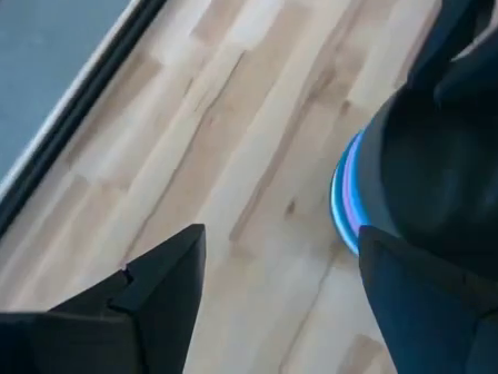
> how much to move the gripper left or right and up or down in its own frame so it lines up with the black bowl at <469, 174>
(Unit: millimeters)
Right: 157 mm, then down: 35 mm.
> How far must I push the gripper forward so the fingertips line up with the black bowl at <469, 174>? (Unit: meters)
0.161 m.
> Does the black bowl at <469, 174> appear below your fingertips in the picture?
No.
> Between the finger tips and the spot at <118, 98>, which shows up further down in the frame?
The finger tips.
